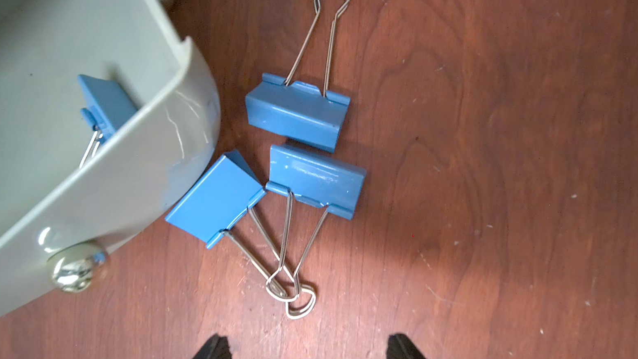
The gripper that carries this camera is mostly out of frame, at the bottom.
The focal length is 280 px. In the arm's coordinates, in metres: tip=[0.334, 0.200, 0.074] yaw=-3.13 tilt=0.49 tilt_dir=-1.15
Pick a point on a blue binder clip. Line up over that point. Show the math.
Blue binder clip: pixel (288, 108)
Going straight down, the gripper lands at: (336, 288)
Gap right in the picture ≈ -0.022 m
Gap up in the picture ≈ 0.091 m
Picture right, in the arm's axes = (cos(yaw), sin(yaw)) = (cos(-3.13), sin(-3.13)) = (-1.000, -0.012)
Picture up, in the arm's axes = (-sin(yaw), cos(yaw)) = (0.012, -1.000)
Move = gap right * picture right + gap up * picture up = -0.022 * (-1.000, -0.012) + 0.091 * (0.012, -1.000) = (0.023, -0.091) m
New position = tip + move = (0.334, 0.200) + (0.023, -0.091) = (0.357, 0.109) m
Length of the move = sqrt(0.023^2 + (-0.091)^2) = 0.094 m
Lined up already (within 0.02 m)? 0.094 >= 0.02, so no
